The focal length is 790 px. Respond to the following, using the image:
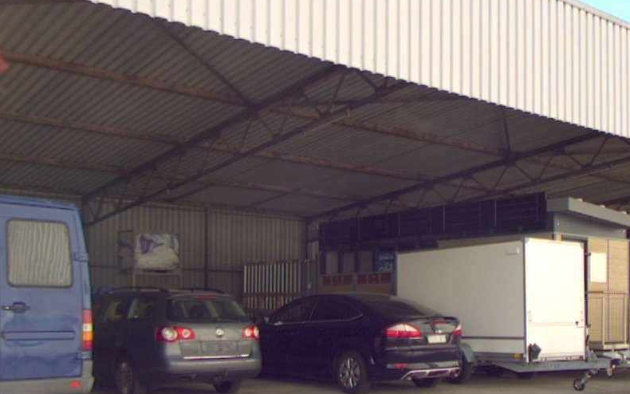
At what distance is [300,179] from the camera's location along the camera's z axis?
2170cm

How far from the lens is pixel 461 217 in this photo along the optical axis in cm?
1628

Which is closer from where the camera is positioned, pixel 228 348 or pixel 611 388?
pixel 228 348

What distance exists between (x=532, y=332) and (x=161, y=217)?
1348 cm

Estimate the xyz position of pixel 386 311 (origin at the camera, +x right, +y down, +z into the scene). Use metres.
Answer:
(1.06, 1.62, 11.53)

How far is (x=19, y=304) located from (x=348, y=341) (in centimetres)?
532

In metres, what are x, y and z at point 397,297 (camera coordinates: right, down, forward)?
(1.29, 1.51, 12.23)

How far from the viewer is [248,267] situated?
2365 centimetres

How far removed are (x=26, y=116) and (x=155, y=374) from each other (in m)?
7.29

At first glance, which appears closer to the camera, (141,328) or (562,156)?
(141,328)

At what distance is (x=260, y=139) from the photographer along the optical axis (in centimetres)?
1789

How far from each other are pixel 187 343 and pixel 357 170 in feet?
38.2

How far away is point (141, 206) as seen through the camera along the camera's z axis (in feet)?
75.0

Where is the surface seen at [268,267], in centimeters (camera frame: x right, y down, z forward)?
(-134, 198, 2294)

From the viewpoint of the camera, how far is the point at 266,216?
83.3ft

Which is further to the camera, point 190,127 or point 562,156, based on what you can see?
point 562,156

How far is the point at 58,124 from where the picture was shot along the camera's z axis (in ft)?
51.6

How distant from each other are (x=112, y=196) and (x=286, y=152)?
234 inches

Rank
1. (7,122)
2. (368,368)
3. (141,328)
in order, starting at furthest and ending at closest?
(7,122), (368,368), (141,328)

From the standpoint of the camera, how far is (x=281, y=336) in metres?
12.9

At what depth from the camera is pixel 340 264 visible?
19.4 metres

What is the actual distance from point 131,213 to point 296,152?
20.0 feet

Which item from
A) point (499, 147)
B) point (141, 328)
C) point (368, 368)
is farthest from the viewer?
point (499, 147)
